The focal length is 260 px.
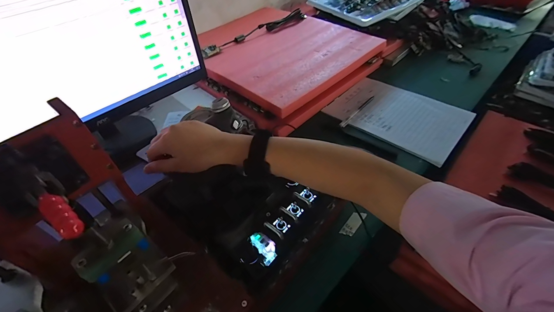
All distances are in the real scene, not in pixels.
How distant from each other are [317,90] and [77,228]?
0.53 meters

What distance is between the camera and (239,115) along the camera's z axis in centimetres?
61.9

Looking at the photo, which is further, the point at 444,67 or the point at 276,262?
the point at 444,67

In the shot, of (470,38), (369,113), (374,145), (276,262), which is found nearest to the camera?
(276,262)

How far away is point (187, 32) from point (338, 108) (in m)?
0.38

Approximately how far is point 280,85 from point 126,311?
48.1 cm

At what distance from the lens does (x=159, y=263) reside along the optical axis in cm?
30.6

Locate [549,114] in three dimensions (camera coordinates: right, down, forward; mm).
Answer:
(759, -117, 724)

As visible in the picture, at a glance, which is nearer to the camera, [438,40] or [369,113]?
[369,113]

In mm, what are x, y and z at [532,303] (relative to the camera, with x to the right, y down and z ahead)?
(196, 113, 198)

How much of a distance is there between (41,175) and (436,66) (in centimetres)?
88.9

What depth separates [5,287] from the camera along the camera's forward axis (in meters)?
0.27

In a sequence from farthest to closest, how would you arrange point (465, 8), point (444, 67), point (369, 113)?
point (465, 8), point (444, 67), point (369, 113)

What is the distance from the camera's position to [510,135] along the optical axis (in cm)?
61.6

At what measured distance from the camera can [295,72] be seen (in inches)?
24.74

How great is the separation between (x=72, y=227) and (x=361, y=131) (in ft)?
1.77

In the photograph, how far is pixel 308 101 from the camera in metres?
0.59

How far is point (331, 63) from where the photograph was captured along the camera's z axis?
0.65 metres

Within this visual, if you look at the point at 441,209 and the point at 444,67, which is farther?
the point at 444,67

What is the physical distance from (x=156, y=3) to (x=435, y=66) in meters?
0.73

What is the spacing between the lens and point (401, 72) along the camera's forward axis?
76.2 cm

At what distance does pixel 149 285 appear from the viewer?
0.936ft

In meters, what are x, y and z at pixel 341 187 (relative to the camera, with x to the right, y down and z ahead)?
(0.083, 0.040, 0.333)
